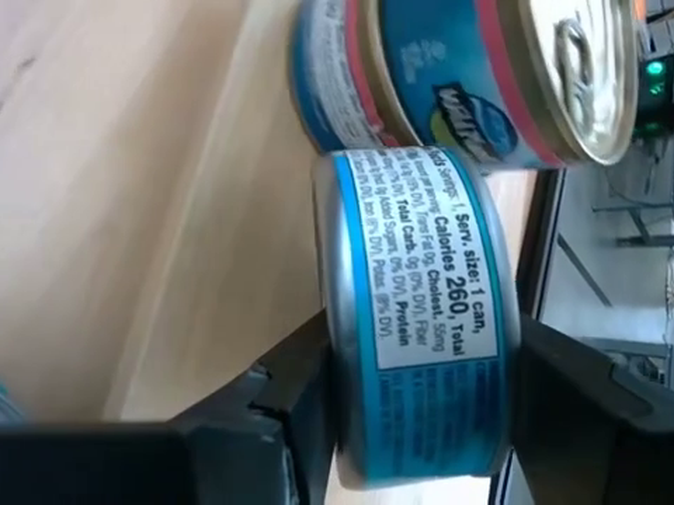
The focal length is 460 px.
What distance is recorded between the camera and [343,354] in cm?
8.3

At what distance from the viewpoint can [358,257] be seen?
85 millimetres

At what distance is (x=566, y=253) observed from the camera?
8.118ft

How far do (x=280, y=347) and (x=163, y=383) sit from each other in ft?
0.19

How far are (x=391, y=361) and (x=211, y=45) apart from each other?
0.16 meters

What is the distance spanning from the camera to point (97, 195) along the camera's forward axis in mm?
155

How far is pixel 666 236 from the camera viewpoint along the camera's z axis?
298.0 centimetres

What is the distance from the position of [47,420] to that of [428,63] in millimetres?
152

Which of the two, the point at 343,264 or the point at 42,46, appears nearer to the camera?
the point at 343,264

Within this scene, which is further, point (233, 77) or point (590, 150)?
point (233, 77)

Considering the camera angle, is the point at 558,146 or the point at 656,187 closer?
the point at 558,146

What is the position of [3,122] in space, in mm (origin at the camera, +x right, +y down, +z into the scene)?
(-98, -38, 139)

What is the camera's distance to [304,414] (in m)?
0.07

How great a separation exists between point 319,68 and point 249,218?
5.1 cm

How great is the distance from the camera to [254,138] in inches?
5.74

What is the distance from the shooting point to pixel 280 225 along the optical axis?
0.498 feet

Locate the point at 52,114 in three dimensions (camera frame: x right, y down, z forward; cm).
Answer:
(-8.9, -4.3, 14.8)
